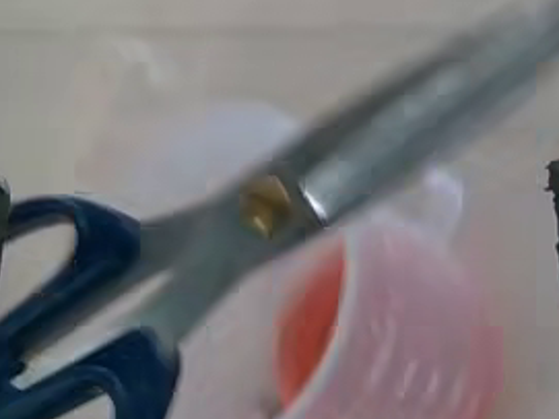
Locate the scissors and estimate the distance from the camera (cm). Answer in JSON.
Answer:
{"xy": [227, 267], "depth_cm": 14.0}

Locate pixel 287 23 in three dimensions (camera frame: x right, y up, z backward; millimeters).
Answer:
(2, 62, -272)

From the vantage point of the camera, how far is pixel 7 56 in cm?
34.8

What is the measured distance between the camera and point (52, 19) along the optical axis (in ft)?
1.11

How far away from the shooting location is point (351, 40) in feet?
0.84

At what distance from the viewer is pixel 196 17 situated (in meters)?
0.29

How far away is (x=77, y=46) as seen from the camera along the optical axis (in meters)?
0.33

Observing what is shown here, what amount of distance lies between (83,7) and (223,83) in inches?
3.61

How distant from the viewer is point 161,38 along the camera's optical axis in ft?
0.99

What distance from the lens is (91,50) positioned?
12.61 inches

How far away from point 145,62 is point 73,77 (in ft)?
0.12

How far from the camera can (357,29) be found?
255 mm

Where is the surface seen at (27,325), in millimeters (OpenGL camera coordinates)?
(-45, -21, -143)
